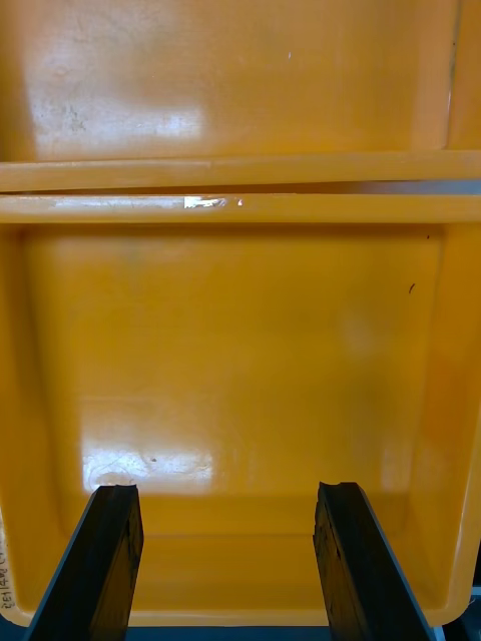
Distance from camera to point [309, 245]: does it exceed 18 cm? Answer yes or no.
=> yes
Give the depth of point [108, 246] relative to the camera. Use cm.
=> about 28.2 cm
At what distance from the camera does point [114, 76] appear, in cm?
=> about 25.4 cm
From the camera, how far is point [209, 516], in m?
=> about 0.339 m
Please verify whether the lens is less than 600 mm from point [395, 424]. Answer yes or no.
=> yes
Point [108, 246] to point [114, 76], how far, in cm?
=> about 11.1 cm
